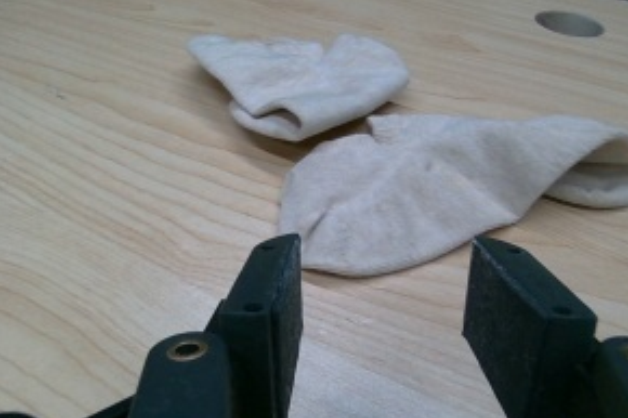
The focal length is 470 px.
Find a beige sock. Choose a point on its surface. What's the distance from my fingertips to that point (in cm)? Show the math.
Where the fingertips would meet: pixel (382, 284), depth ≈ 11.2 cm
Beige sock: pixel (395, 191), depth ≈ 17.9 cm
Forward = object depth − fingertip depth = 17.9 − 11.2 = 6.7 cm
Right of the fingertips ≈ 1.0 cm
Down from the fingertips ≈ -3.2 cm
Straight-line distance = √(forward² + right² + down²) = √(6.7² + 1.0² + (-3.2)²) = 7.5 cm
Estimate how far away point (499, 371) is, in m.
0.09
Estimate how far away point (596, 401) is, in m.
0.07
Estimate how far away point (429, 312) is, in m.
0.15
